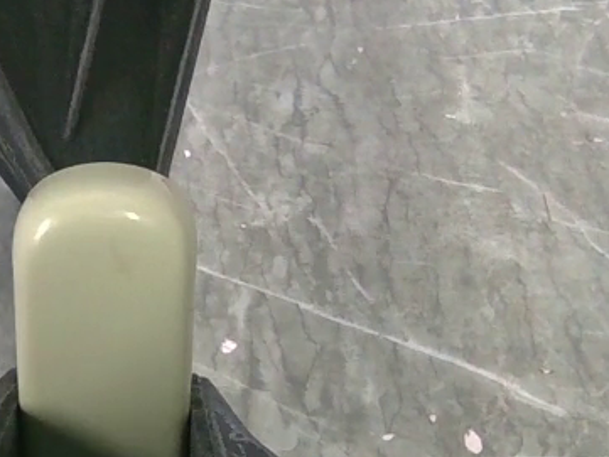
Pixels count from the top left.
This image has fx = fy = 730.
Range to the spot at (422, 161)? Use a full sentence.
From the lens, the spot at (422, 161) is about 33.1 cm away.
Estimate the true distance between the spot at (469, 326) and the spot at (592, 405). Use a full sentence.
Between the spot at (469, 326) and the spot at (592, 405), the distance is 4.8 cm.
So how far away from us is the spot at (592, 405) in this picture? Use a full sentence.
The range from the camera to the spot at (592, 405) is 27.5 cm.
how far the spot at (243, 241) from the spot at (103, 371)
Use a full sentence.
A string stretched from the spot at (243, 241) to the spot at (103, 371) would measure 20.5 cm.
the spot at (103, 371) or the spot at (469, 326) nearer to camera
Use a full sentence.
Out of the spot at (103, 371) and the spot at (469, 326), closest to the camera is the spot at (103, 371).
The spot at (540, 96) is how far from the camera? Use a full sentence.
In camera coordinates, the spot at (540, 96) has a depth of 34.6 cm.
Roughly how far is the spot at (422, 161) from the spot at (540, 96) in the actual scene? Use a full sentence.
The real-world distance between the spot at (422, 161) and the spot at (540, 96) is approximately 5.9 cm.
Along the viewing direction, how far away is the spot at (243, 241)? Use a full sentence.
The camera sees the spot at (243, 241) at a depth of 31.2 cm.
